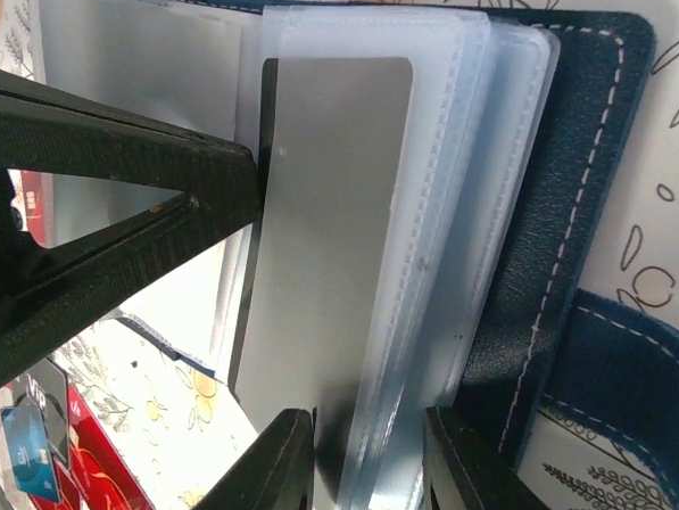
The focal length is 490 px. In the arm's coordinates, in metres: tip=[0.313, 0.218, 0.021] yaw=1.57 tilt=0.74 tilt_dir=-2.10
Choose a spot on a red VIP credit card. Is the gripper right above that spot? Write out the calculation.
Red VIP credit card: at (113, 494)
Spot straight below the gripper: (374, 433)
Offset right in the picture ≈ -0.160 m
Offset up in the picture ≈ -0.080 m
Picture right, in the arm's axes = (cos(yaw), sin(yaw)) = (cos(1.57), sin(1.57)) = (0.001, 1.000)
Picture up, in the arm's axes = (-sin(yaw), cos(yaw)) = (-1.000, 0.001)
Move = offset right · picture right + offset up · picture up = -0.160 · (0.001, 1.000) + (-0.080) · (-1.000, 0.001) = (0.080, -0.160) m
Goal = tip + move = (0.313, 0.218) + (0.080, -0.160) = (0.393, 0.058) m
Length of the move = √(0.080² + (-0.160)²) = 0.179 m
Lined up (within 0.02 m)? 0.179 ≥ 0.02, so no
